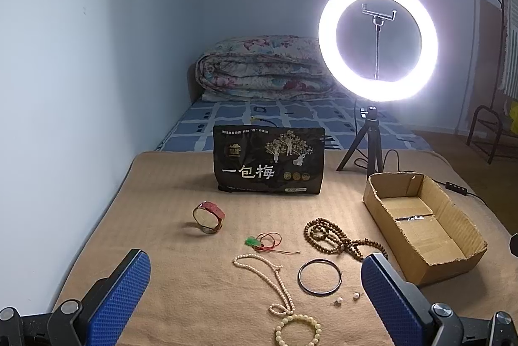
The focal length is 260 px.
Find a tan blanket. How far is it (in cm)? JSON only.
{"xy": [211, 335], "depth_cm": 29.6}
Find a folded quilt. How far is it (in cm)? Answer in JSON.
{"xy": [265, 69], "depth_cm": 117.5}
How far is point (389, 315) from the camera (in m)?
0.078
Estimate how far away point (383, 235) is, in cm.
43.5
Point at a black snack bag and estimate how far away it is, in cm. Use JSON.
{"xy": [269, 160], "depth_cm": 54.5}
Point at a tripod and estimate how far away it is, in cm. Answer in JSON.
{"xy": [377, 41], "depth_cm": 42.0}
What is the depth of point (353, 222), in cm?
47.9
